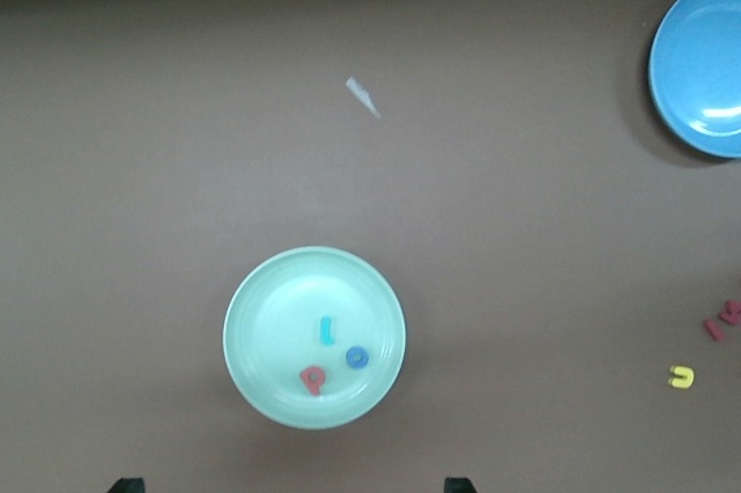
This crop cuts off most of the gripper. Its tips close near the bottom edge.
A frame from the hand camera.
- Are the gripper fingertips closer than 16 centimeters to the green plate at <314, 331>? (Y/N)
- N
